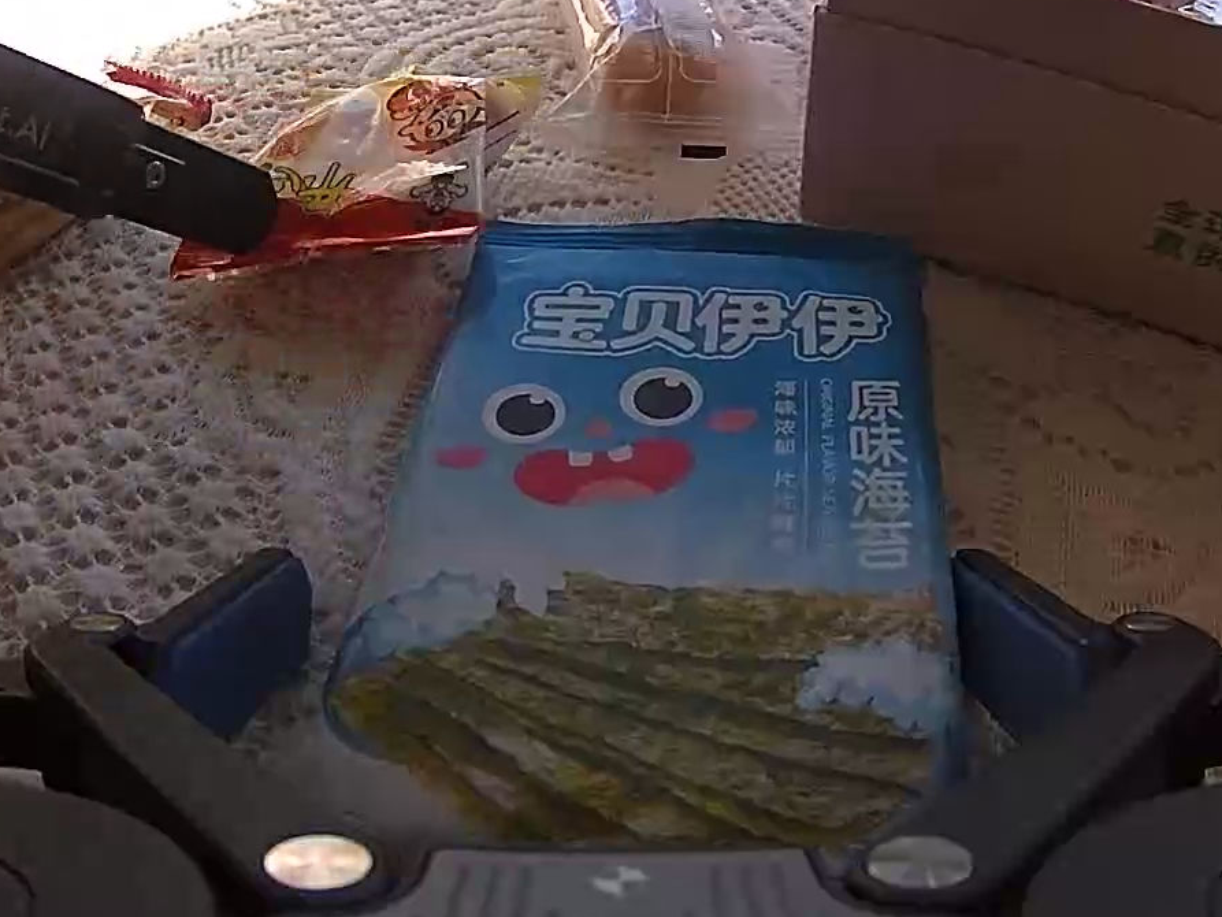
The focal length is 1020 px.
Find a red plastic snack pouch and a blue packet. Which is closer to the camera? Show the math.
Red plastic snack pouch: pixel (382, 167), depth ≈ 21.6 cm
Blue packet: pixel (656, 606), depth ≈ 12.3 cm
Depths: 12.3 < 21.6
Closer: blue packet
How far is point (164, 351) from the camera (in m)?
0.197
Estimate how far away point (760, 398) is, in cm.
15.4
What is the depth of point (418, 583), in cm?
12.7
